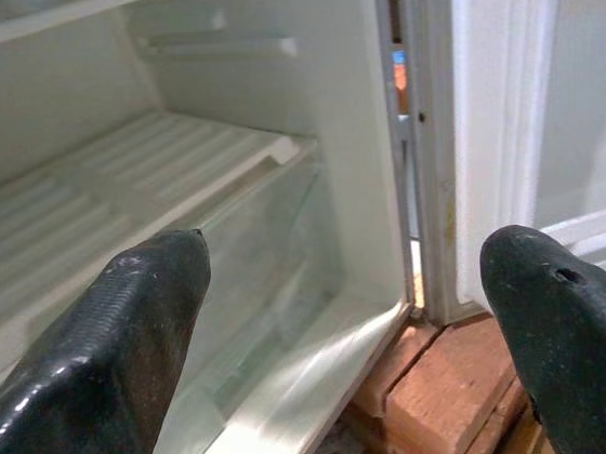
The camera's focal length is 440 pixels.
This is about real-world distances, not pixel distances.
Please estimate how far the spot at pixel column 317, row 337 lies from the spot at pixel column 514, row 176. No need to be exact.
30 cm
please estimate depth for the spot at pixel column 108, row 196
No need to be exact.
42 cm
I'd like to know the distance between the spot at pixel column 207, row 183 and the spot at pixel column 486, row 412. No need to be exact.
42 cm
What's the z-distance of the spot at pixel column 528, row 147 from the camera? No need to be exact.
33 cm
